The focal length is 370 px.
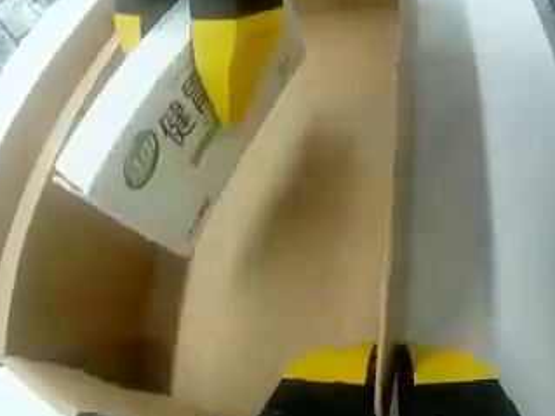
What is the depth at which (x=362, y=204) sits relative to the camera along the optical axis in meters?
0.178

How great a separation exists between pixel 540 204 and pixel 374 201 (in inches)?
3.26

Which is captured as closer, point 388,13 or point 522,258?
point 522,258

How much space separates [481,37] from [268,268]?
19.8 cm

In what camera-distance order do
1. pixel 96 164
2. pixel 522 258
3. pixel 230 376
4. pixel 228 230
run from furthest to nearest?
1. pixel 228 230
2. pixel 230 376
3. pixel 522 258
4. pixel 96 164

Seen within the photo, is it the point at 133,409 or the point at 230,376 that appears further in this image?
the point at 230,376

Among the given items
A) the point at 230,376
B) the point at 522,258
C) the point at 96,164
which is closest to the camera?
the point at 96,164

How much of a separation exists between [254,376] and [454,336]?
3.73 inches

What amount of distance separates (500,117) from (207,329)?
0.642ft

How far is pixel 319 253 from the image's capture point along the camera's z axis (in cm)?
17.7

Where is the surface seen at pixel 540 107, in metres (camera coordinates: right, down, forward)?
(0.144, -0.057, 0.162)

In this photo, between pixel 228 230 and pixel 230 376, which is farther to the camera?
pixel 228 230

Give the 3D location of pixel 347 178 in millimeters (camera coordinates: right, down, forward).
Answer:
(36, -15, 188)

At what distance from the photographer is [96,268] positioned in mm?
176

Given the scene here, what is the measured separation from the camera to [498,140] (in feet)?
0.542

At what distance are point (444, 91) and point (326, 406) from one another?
185 millimetres

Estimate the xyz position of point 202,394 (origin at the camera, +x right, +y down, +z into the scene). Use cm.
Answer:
(-4.4, 9.5, 17.2)

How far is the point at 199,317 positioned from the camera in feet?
0.627

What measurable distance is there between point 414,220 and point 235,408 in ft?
0.424

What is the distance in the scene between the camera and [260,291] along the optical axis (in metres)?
0.183

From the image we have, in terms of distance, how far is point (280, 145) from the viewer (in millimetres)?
216

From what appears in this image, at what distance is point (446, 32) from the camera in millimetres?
210

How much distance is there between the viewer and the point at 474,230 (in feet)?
0.504
